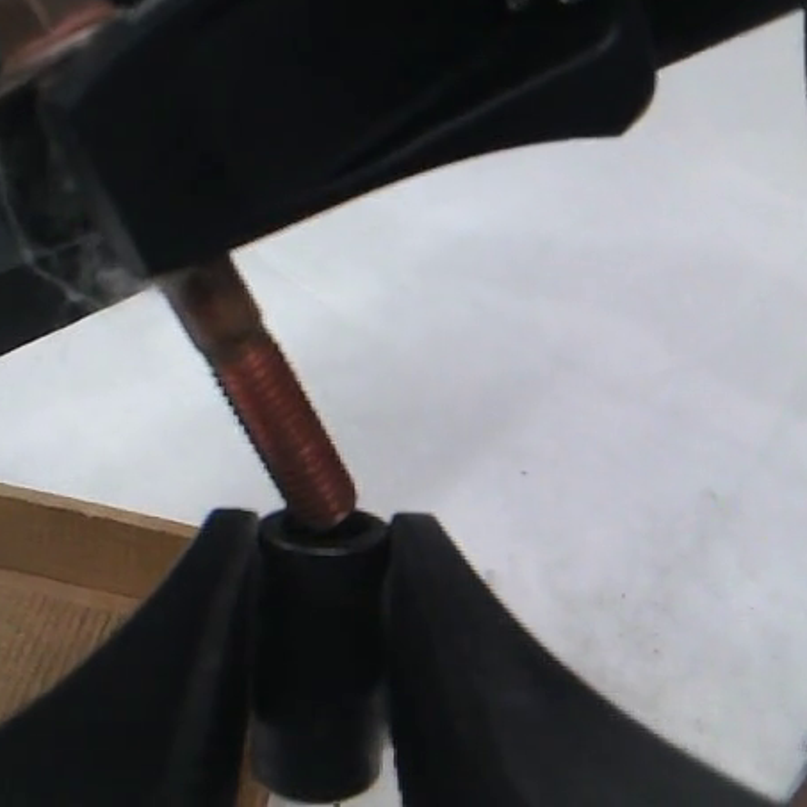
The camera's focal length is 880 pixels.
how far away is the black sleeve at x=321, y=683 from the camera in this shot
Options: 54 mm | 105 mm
105 mm
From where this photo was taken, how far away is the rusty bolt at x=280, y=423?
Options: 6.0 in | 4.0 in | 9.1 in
4.0 in
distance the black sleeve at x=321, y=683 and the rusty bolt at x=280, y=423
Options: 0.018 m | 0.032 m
0.032 m
